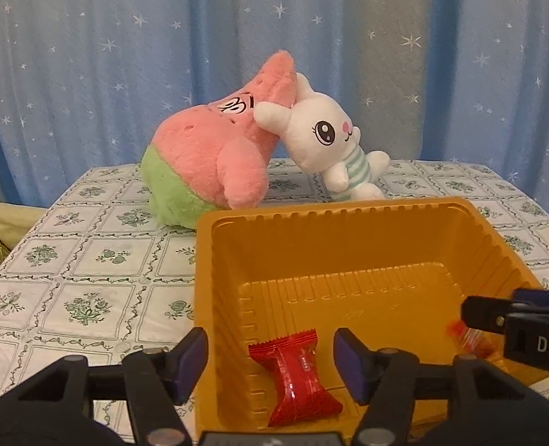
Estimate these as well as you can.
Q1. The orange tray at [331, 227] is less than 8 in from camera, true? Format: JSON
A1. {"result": false}

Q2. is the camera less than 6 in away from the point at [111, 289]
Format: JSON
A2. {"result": false}

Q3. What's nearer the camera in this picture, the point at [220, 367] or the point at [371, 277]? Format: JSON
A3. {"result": "point at [220, 367]"}

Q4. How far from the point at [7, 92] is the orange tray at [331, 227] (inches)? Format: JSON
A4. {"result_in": 42.0}

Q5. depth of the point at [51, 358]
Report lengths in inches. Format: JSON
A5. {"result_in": 9.7}

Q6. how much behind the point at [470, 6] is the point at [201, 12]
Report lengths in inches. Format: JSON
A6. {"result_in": 6.0}

